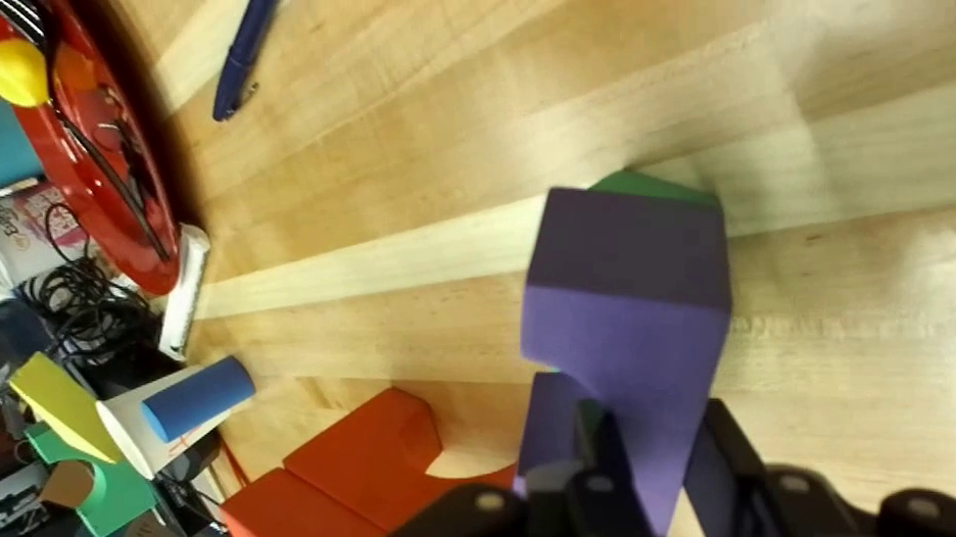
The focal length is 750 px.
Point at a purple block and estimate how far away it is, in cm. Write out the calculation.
Location: (626, 287)
Opposite edges: (522, 328), (712, 377)
Apparent span = sqrt((712 - 522)^2 + (377 - 328)^2) = 196 px
Real span ≈ 4.0 cm
Depth = focal length * real span / apparent span = 750 * 4.0 / 196 = 15.3 cm
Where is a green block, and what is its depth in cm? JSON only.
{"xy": [123, 498], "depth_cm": 83.1}
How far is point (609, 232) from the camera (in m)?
0.165
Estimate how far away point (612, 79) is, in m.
0.219
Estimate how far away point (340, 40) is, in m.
0.297
